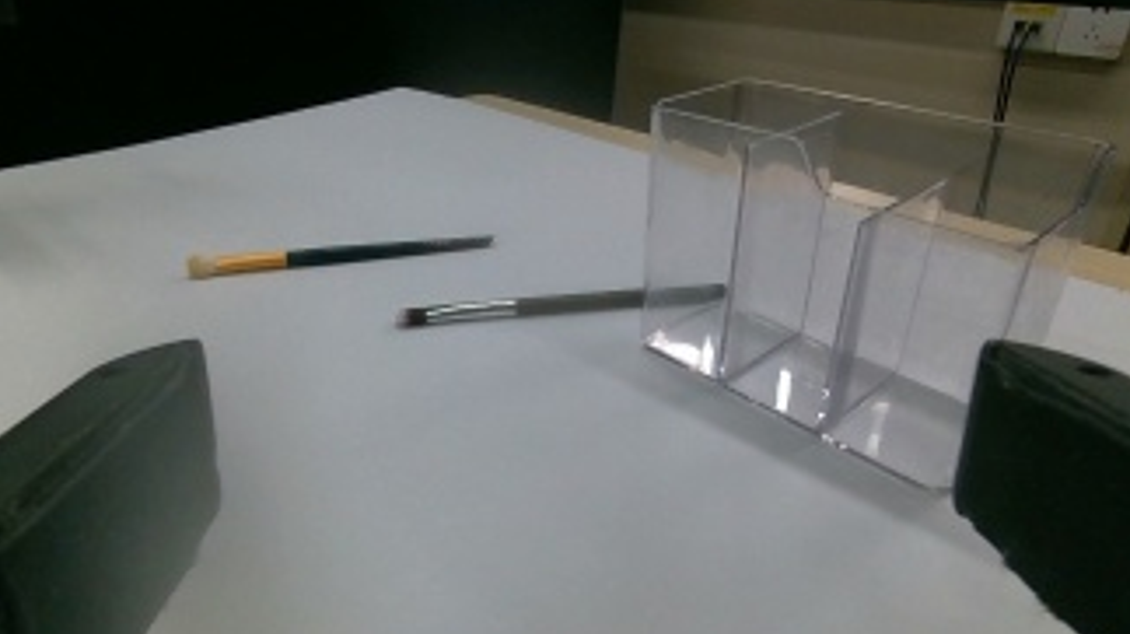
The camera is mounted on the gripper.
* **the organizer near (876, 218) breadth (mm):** 128
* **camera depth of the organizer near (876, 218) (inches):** 8.4
